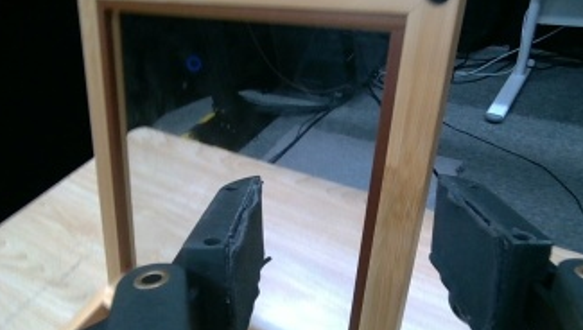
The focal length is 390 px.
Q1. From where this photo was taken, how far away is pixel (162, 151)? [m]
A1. Estimated at 0.266 metres.

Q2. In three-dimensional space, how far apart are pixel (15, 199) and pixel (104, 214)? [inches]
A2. roughly 41.1 inches

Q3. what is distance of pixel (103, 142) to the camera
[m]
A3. 0.275 metres or so.

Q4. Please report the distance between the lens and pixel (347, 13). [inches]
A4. 6.4 inches or so.

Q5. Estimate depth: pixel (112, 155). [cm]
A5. It's 27.5 centimetres away.

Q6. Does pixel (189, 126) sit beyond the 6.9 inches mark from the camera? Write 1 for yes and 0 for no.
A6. 1

